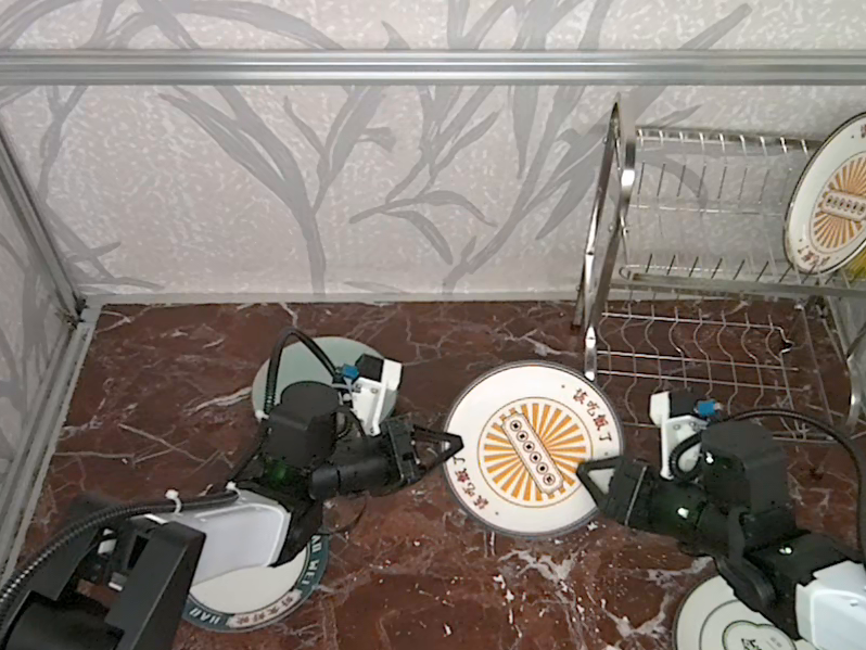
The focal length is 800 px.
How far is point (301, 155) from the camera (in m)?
1.090
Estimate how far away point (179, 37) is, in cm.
96.0
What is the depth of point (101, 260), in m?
1.224
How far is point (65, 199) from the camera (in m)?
1.134
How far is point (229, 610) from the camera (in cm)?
91.0
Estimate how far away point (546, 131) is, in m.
1.069
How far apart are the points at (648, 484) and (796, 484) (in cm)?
38.1
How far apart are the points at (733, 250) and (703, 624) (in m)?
0.593
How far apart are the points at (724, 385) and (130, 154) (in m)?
0.858
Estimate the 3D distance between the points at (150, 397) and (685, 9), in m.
0.852
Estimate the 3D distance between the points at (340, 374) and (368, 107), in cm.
38.4
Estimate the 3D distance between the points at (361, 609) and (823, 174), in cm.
72.9
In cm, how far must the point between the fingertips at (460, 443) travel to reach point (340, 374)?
15.4
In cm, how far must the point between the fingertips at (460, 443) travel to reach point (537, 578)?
20.1
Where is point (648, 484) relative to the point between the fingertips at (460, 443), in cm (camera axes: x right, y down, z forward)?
17.4, 2.8, -12.2
